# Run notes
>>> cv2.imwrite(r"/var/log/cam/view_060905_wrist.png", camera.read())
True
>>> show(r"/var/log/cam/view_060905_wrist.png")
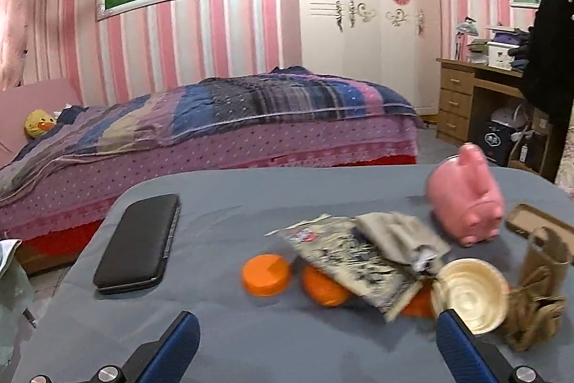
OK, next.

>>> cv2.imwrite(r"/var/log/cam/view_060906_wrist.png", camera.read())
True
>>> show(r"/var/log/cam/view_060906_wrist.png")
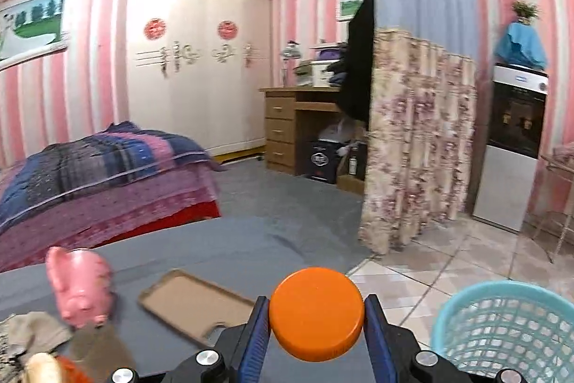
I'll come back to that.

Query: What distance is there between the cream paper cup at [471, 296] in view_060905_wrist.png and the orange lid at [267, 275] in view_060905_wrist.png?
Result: About 16.3 cm.
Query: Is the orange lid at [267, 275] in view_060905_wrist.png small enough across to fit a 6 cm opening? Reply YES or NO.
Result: YES
